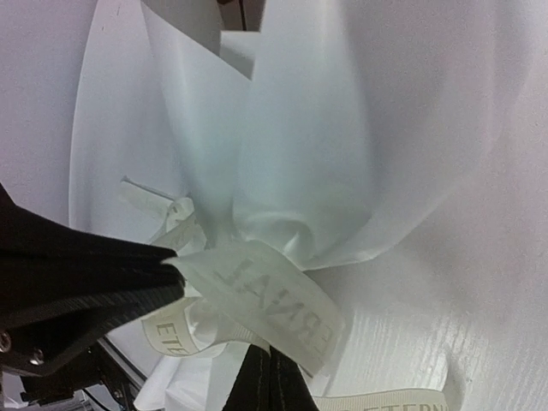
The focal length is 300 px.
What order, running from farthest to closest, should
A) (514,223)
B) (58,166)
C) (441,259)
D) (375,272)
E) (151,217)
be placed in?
(58,166) > (151,217) > (375,272) > (441,259) > (514,223)

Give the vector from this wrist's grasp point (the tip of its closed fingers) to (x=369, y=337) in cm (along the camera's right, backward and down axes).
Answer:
(5.4, -5.3, 2.2)

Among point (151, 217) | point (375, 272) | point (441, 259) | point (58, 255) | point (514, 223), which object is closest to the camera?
point (58, 255)

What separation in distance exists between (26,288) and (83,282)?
0.66 inches

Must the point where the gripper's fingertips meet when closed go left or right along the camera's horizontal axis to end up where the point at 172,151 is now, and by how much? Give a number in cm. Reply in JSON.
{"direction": "left", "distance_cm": 8.7}

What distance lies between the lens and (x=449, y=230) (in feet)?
0.399

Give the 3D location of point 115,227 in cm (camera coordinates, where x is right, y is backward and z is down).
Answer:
(-18.9, -33.3, 2.7)

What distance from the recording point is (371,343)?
0.146 meters

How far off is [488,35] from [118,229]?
1.265 feet

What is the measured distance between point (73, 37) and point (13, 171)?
29.4 centimetres

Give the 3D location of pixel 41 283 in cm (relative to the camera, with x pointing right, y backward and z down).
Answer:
(-5.9, -6.0, 2.1)

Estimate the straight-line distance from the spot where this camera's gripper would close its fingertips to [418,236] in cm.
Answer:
8.8

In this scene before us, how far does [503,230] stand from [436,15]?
0.371ft

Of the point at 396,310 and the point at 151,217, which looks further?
the point at 151,217

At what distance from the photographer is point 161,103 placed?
0.262 metres

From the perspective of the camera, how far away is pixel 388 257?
141 mm

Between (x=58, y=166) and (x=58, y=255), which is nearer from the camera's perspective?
(x=58, y=255)

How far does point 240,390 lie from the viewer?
65 mm

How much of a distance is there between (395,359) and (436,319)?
33 millimetres

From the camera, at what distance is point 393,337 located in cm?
13.8

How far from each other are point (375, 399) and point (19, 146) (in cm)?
61.4

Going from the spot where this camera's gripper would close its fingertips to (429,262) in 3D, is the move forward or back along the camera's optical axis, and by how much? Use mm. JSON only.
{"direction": "forward", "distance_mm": 34}

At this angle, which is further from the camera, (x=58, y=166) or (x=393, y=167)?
(x=58, y=166)

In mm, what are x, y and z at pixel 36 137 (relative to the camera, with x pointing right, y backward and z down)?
(-428, -421, -127)

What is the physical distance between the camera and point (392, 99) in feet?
0.404

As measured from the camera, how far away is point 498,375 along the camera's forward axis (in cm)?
10.1

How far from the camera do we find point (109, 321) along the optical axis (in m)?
0.084
